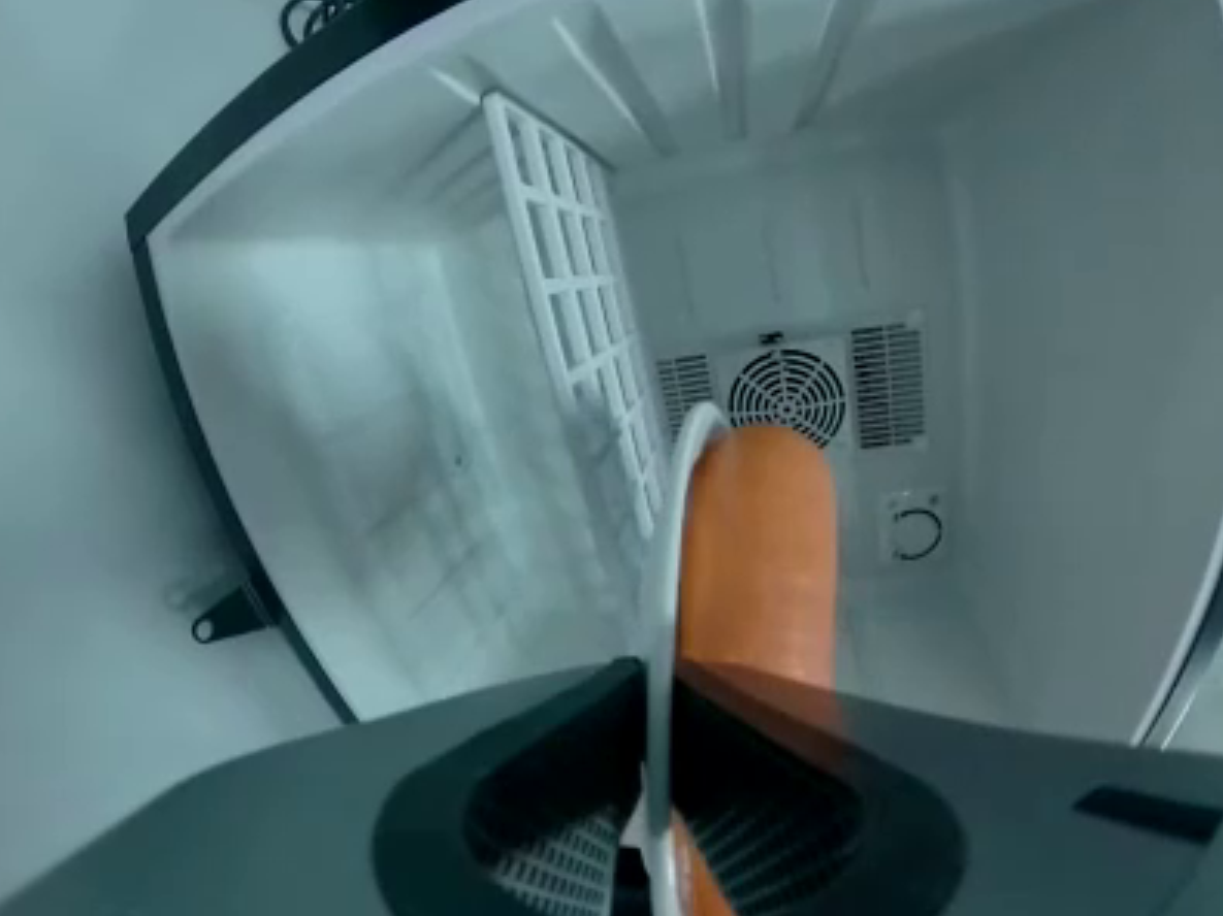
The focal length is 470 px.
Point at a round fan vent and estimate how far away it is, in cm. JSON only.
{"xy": [784, 385], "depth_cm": 32.0}
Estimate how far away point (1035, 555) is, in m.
0.22
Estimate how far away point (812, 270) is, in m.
0.29
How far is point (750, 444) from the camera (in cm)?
14.0
